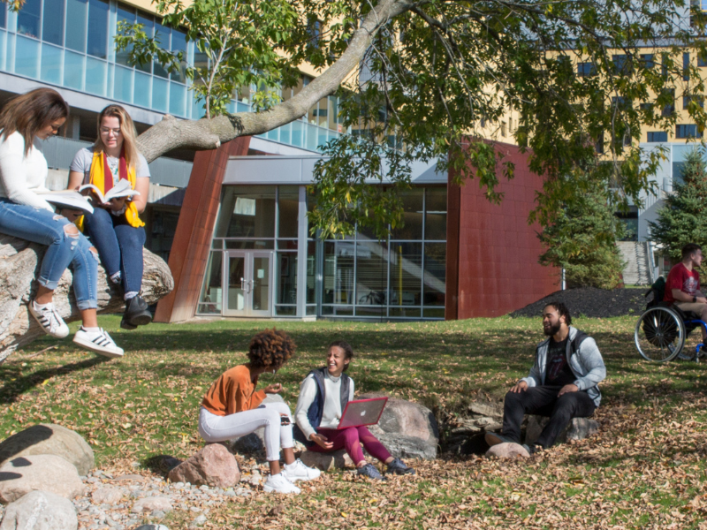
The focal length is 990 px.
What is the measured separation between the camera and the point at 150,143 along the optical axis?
557cm

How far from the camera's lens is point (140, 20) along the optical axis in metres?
27.4

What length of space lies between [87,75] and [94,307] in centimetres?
2241

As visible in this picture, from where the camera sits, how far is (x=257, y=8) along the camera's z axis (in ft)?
31.5

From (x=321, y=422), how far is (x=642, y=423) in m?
2.21

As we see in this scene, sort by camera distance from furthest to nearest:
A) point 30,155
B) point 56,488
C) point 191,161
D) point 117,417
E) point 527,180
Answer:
point 191,161, point 527,180, point 117,417, point 56,488, point 30,155

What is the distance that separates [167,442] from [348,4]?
4.71 metres

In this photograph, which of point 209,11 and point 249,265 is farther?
point 249,265

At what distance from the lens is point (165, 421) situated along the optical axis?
25.4ft

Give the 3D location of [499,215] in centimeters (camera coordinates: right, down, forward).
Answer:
(366, -123, 2452)

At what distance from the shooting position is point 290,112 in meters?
6.61

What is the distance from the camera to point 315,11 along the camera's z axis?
11.9 meters

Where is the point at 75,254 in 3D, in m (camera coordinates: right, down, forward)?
(-1.20, -0.04, 4.68)

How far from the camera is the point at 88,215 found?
4911mm

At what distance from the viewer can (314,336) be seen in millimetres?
13673

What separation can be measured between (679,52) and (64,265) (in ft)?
20.9

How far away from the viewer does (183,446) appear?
23.7ft

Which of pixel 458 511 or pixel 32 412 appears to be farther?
pixel 32 412

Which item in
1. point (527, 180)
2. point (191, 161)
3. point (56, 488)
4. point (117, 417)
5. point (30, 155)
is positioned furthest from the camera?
point (191, 161)

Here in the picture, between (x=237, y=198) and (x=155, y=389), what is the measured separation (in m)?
17.8

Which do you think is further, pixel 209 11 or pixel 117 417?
pixel 209 11

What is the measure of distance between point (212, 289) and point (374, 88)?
1795 centimetres

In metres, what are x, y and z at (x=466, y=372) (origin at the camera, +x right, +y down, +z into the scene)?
(1.06, 1.00, 9.22)
